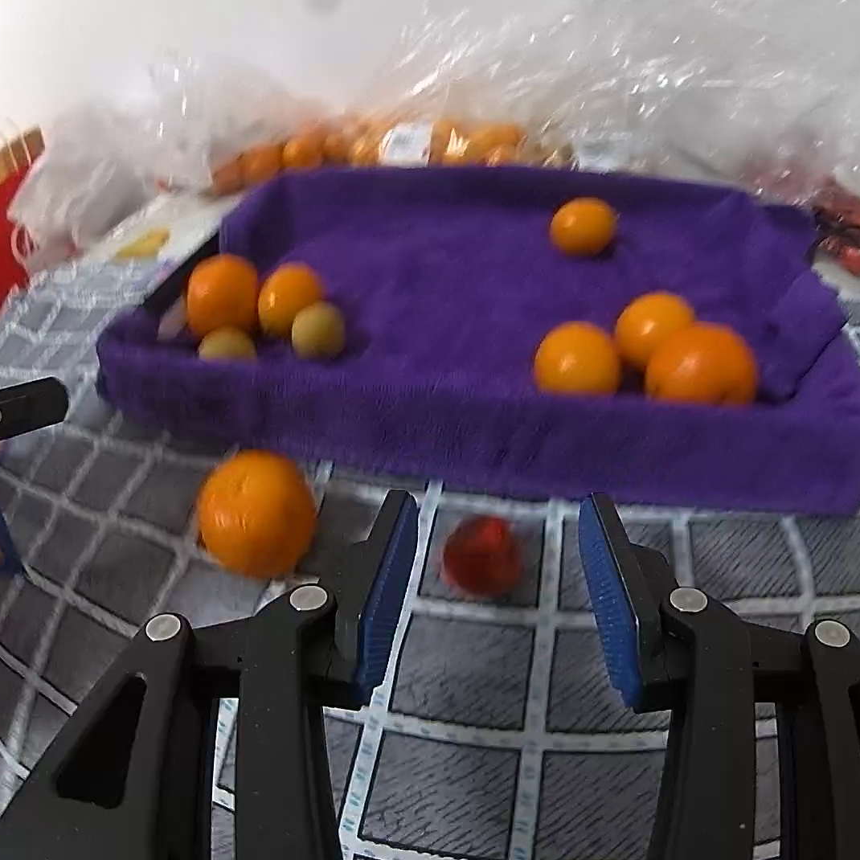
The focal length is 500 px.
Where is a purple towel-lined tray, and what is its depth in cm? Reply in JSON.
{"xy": [458, 411], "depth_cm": 15.2}
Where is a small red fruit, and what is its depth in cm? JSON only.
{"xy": [481, 554], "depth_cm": 13.0}
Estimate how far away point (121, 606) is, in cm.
12.2
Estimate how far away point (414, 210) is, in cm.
31.0
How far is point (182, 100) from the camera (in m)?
0.285
